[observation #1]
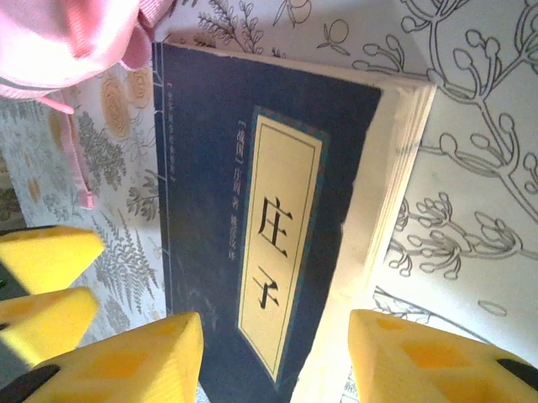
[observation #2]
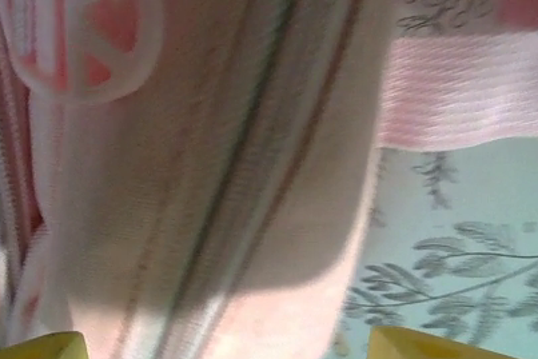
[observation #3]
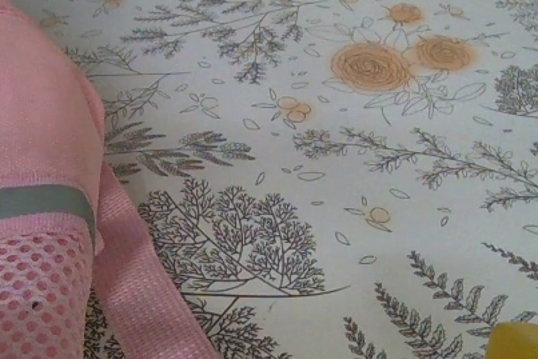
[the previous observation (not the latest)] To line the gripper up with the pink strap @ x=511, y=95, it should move 69 millimeters right and 32 millimeters up.
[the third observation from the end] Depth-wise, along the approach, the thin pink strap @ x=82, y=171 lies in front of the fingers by 215 millimeters.
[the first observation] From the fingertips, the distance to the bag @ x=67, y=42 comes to 121 millimeters.
